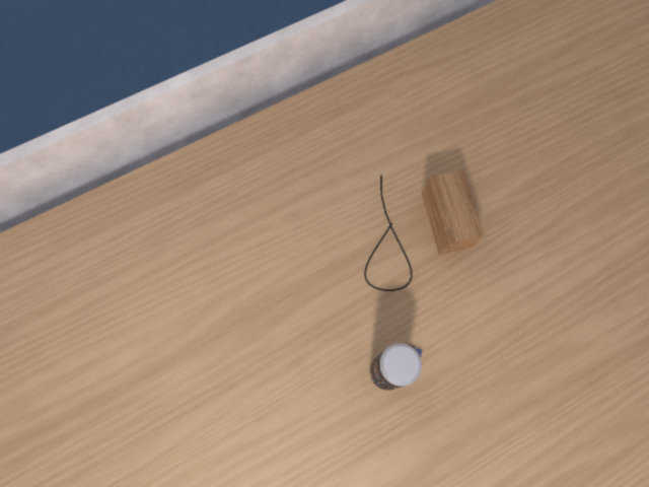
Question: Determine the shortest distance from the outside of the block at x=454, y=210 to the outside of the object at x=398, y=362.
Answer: about 18 cm

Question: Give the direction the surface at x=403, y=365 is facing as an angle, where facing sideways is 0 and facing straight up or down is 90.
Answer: about 90 degrees

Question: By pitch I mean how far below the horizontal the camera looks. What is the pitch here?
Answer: about 73 degrees

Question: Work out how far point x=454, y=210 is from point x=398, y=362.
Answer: about 26 cm

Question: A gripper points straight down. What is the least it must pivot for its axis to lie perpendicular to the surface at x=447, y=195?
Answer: about 0 degrees

